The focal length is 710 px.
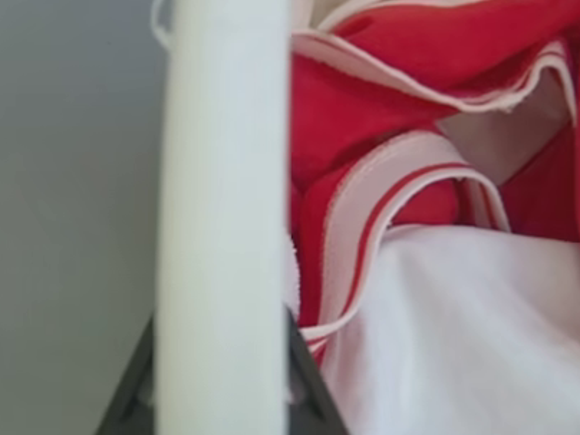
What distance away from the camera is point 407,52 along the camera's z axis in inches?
7.36

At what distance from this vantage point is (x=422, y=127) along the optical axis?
191mm

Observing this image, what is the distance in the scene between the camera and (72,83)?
0.260 meters

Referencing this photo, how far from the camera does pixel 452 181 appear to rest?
0.624 feet

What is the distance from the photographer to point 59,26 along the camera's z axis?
26.7cm

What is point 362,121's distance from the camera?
18.3cm

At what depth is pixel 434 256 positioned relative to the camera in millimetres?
175

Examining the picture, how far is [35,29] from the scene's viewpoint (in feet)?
0.868

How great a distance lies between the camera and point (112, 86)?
0.855 feet
